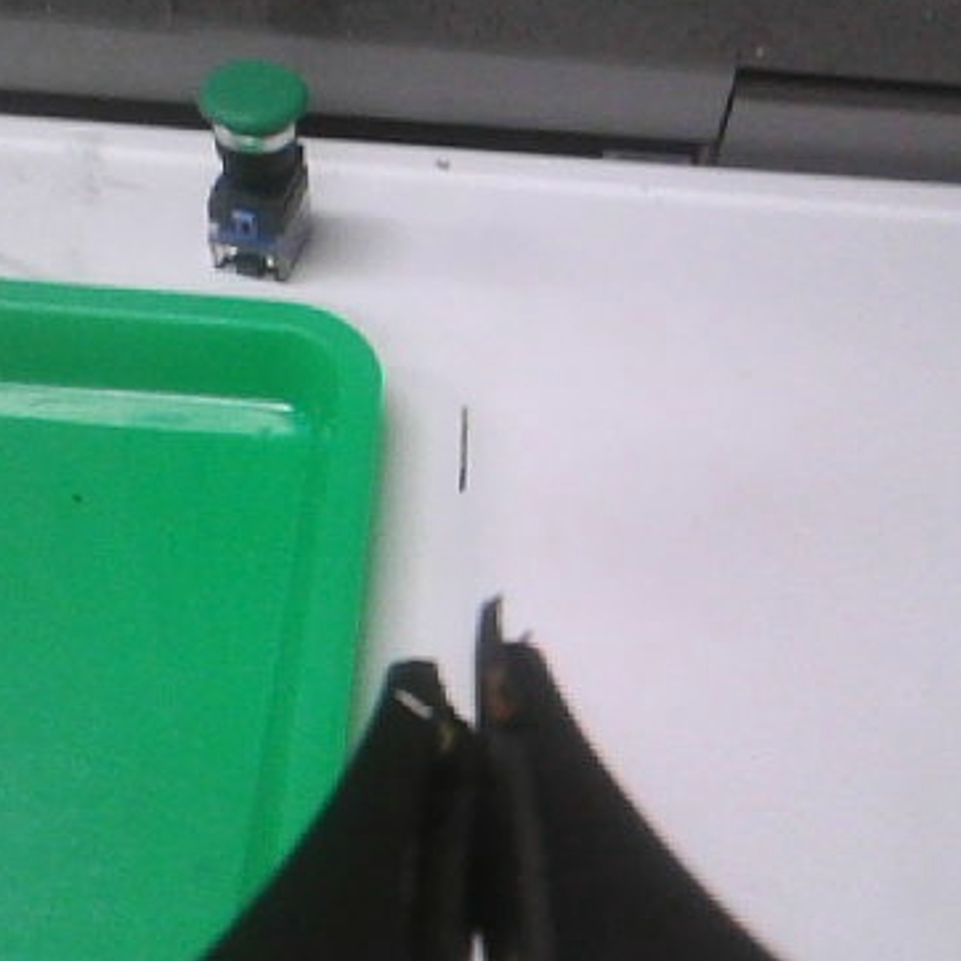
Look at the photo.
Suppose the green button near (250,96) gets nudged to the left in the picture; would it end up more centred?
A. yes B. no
B
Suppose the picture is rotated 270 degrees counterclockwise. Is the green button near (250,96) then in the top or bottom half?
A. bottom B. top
B
